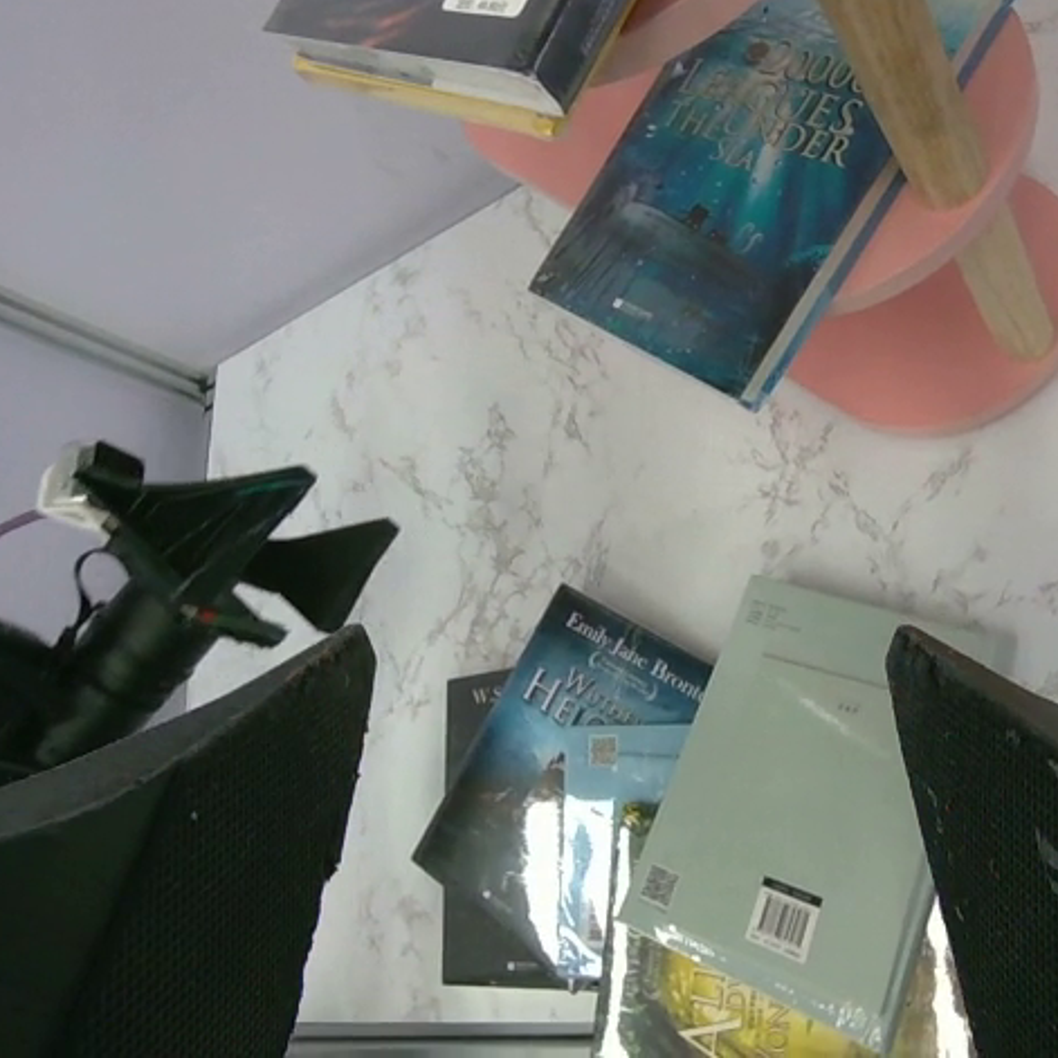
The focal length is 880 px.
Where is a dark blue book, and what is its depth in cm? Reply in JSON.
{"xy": [746, 183], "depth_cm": 39.5}
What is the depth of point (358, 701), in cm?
14.1
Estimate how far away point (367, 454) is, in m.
0.852
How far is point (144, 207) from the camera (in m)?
0.839
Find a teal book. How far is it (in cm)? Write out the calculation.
Position in the image: (787, 877)
Edge pixels: (753, 986), (865, 605)
Apparent size = sqrt((865 - 753)^2 + (986 - 605)^2) = 397 px
True size ≈ 21.4 cm
Distance = focal length * true size / apparent size = 880 * 21.4 / 397 = 47.4 cm
